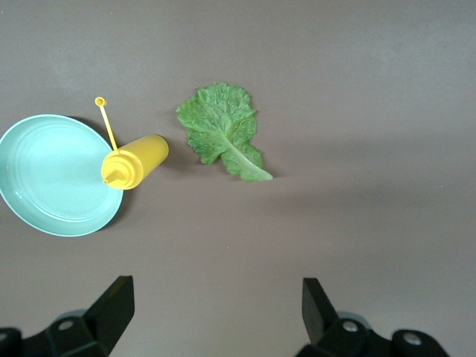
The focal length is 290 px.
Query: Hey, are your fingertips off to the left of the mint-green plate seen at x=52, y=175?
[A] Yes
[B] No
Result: [B] No
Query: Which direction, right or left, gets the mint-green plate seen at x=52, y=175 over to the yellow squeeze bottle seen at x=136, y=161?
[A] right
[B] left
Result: [A] right
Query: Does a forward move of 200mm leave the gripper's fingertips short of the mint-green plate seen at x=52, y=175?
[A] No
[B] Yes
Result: [B] Yes
